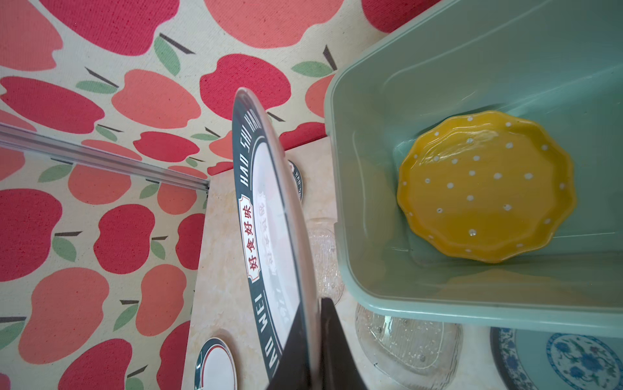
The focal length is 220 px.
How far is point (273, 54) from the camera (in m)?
0.337
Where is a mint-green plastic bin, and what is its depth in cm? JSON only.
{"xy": [529, 58], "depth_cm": 24.6}
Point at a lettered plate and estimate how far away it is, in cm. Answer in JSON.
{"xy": [215, 369], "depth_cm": 56.5}
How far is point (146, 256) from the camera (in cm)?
67.0
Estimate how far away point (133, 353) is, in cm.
60.8
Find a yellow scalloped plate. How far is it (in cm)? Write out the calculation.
Pixel: (485, 197)
Opposite edges: (473, 114), (498, 262)
Size in the image = sqrt((498 - 473)^2 + (262 - 114)^2) = 150 px
True size ≈ 18.9 cm
Distance from the camera = focal length * true size / size in the image = 220 * 18.9 / 150 = 27.7 cm
